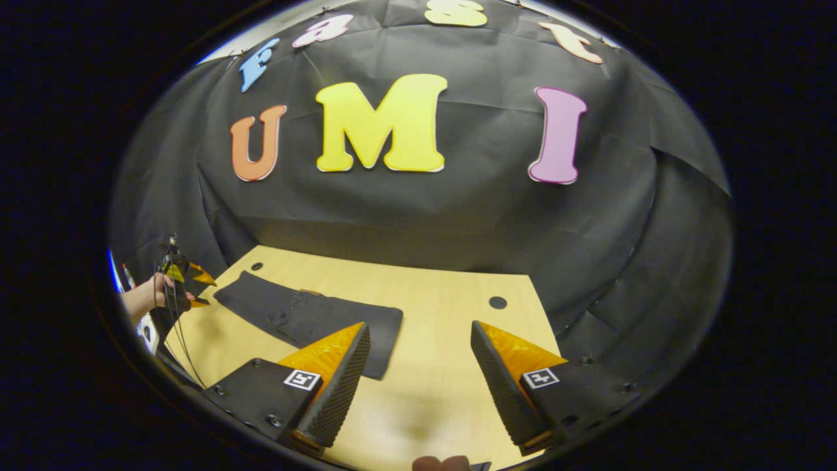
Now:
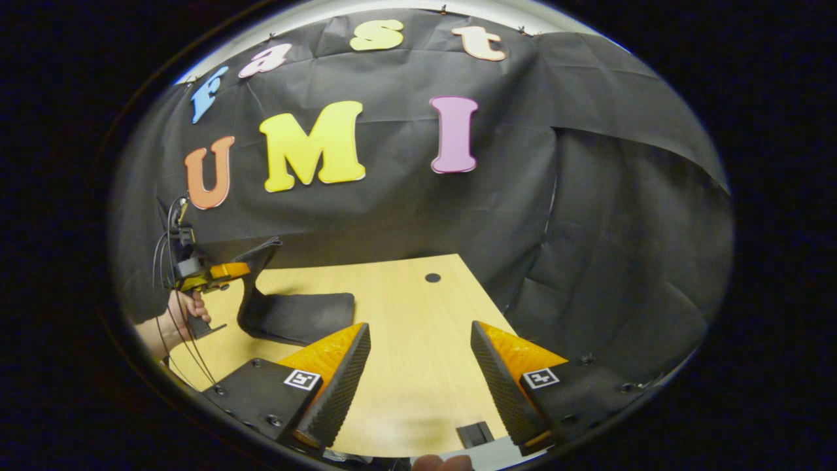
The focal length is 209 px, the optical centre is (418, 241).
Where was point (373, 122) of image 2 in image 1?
[460, 103]
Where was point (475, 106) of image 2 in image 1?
[583, 107]
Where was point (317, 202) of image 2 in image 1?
[379, 191]
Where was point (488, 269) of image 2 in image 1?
[556, 298]
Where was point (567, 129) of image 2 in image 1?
[669, 156]
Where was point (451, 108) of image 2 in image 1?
[559, 103]
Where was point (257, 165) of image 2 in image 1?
[310, 139]
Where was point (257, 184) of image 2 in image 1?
[309, 160]
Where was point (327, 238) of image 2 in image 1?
[384, 235]
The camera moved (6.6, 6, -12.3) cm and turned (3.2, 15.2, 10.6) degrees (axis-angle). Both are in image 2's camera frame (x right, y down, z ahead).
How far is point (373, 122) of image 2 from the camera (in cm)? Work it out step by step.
In image 1: (460, 103)
Lens distortion: too large to triangulate
Depth by eye ≈ 54.1 cm
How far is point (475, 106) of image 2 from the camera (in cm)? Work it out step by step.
In image 1: (583, 107)
Lens distortion: too large to triangulate
Depth by eye ≈ 54.3 cm
